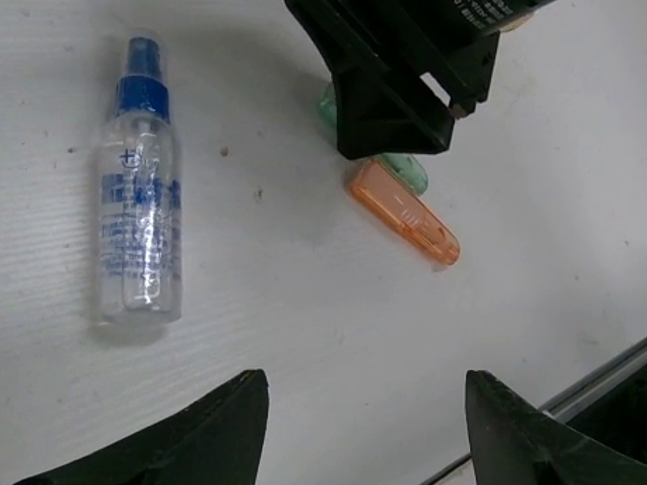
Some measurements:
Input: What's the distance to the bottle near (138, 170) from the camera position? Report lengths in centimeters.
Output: 23.1 centimeters
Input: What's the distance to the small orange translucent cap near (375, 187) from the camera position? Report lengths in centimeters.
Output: 32.1 centimeters
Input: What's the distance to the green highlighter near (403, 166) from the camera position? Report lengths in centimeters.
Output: 33.7 centimeters
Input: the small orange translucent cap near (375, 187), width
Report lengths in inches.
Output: 0.9 inches
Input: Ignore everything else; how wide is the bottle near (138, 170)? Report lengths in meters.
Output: 0.031 meters
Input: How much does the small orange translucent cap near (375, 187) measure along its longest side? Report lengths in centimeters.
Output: 8.4 centimeters
